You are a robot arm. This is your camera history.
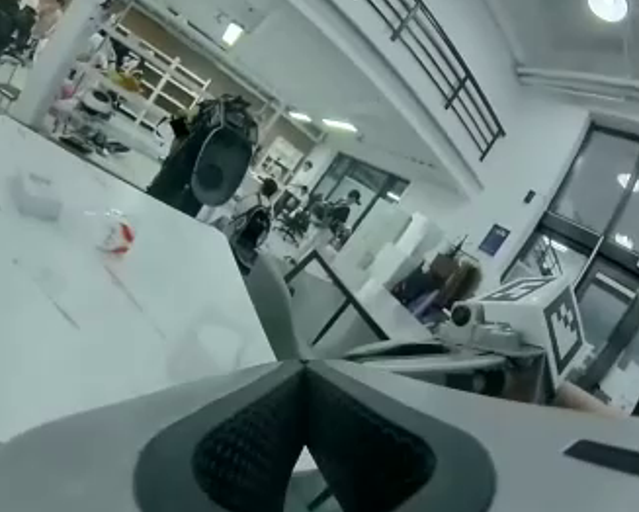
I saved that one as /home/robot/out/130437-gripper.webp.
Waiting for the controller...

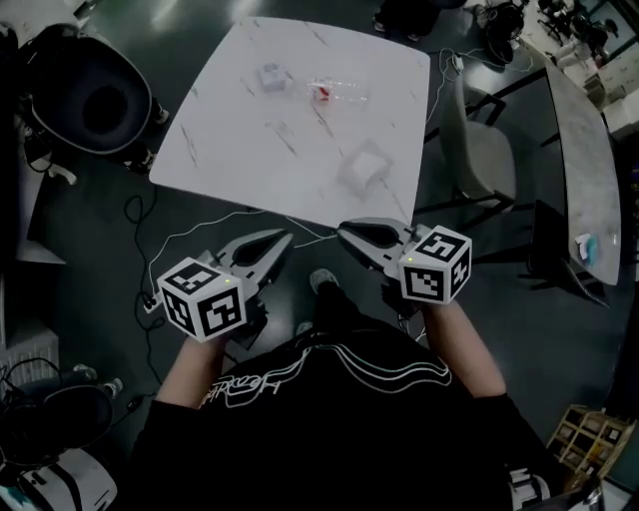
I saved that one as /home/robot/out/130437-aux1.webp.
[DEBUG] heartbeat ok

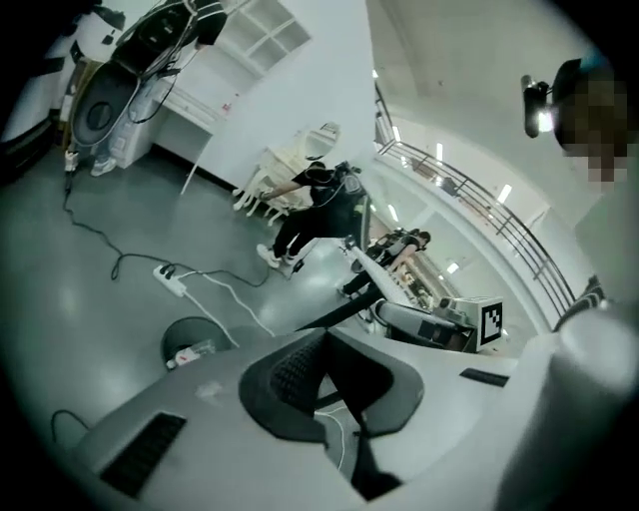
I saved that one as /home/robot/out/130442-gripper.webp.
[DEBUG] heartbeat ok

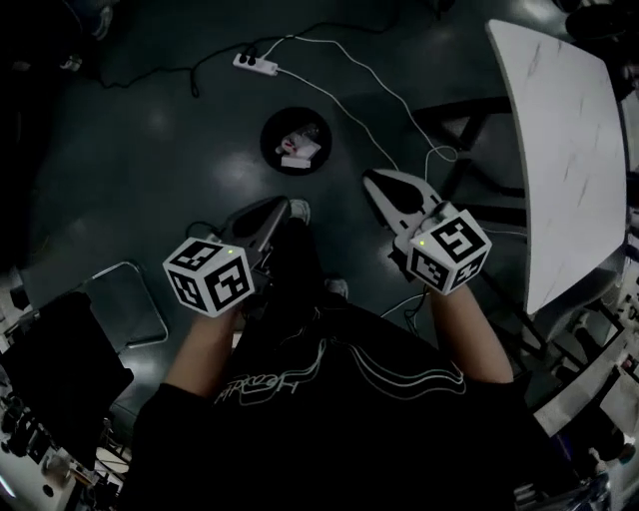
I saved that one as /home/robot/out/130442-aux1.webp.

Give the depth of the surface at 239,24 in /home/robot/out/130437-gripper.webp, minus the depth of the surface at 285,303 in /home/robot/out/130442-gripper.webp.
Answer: 213 cm
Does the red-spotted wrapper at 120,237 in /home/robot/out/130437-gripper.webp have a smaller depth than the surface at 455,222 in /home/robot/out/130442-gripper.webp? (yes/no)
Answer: Yes
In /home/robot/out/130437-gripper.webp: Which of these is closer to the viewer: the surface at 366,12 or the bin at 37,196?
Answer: The bin at 37,196
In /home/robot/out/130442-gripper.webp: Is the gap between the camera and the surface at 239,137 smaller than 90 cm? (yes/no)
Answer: No
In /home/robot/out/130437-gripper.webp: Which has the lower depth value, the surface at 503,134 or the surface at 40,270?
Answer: The surface at 40,270
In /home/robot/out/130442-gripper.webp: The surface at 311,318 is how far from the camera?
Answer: 128 cm
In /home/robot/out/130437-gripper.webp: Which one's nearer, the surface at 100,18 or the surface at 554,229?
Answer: The surface at 100,18
